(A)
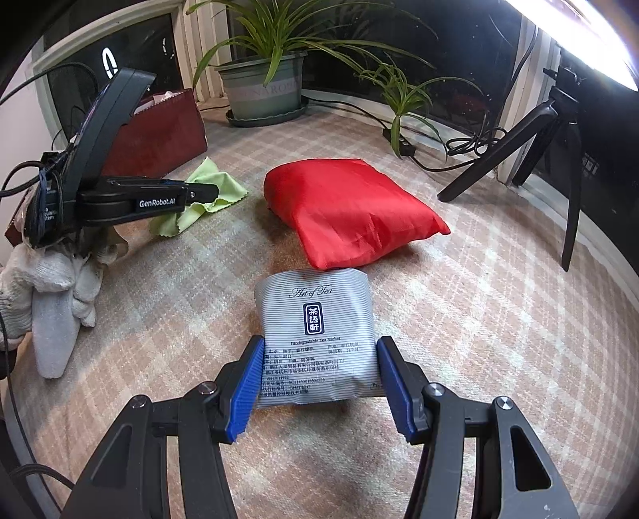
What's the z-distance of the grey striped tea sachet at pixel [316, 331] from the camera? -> 11.7 cm
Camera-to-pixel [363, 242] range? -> 14.2 cm
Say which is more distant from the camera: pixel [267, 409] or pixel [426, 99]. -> pixel [426, 99]
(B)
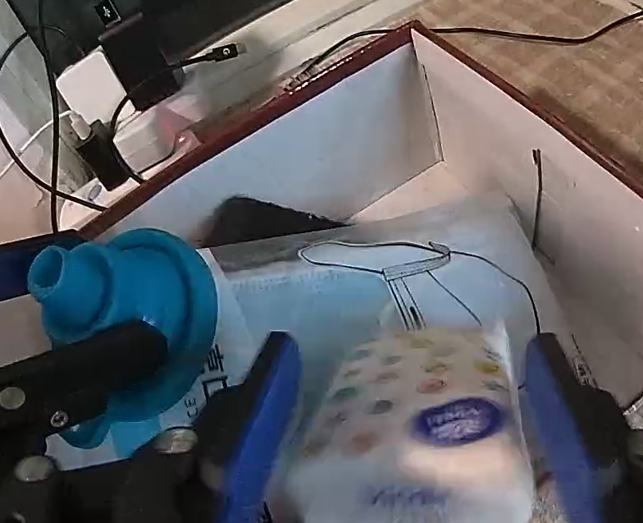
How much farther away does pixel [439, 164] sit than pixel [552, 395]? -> 20.6 cm
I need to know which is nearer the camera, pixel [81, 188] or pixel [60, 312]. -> pixel [60, 312]
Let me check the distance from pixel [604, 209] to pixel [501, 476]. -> 11.4 cm
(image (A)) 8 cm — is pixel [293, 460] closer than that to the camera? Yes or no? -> no
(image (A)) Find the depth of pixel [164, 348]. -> 13.8 cm
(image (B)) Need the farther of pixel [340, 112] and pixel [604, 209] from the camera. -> pixel [340, 112]
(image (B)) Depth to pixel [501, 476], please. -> 9.4 cm
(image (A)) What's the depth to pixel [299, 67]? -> 28.5 cm
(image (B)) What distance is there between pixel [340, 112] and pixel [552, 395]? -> 18.0 cm
